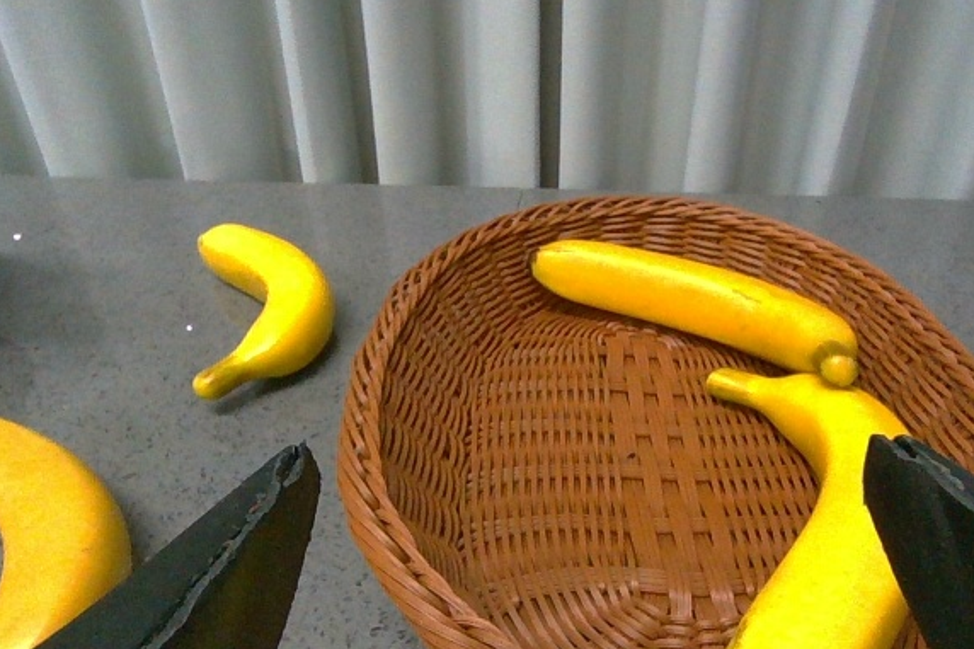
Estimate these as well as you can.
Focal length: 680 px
<question>To close up the space between the gripper and the largest banana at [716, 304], which way should the gripper move sideways?</question>
<answer>Right.</answer>
<question>Lateral alignment with the apple basket at [572, 518]: which direction should the gripper move?</question>
<answer>Right.</answer>
<question>Picture-wise, does getting the largest banana to the apple basket at [572, 518] require moving it down or up?</question>
<answer>Down.</answer>
